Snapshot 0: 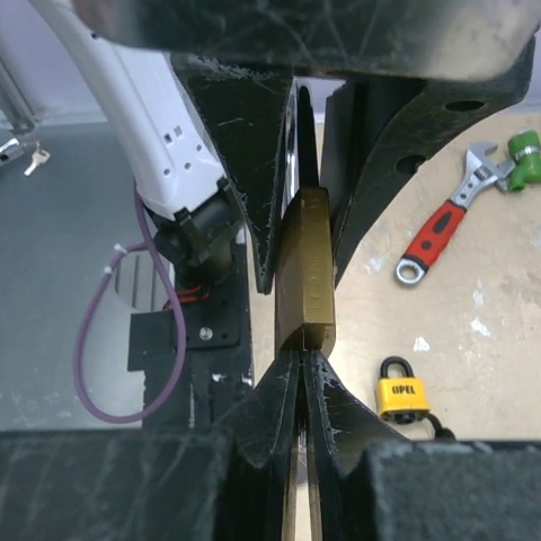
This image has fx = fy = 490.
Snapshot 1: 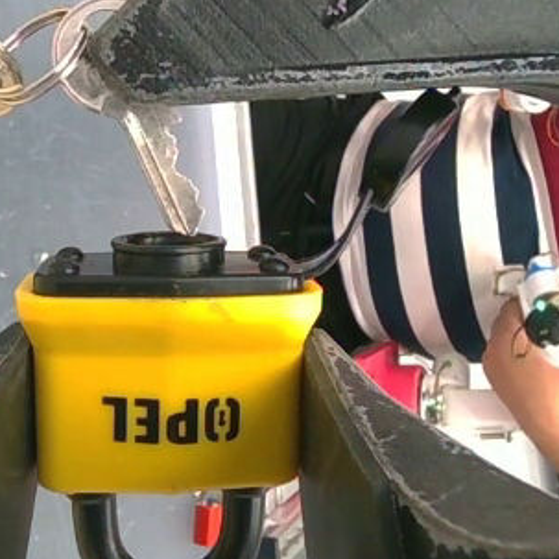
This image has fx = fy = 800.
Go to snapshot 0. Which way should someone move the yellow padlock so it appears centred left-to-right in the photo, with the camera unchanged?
left
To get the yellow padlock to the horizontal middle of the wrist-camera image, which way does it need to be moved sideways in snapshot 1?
right
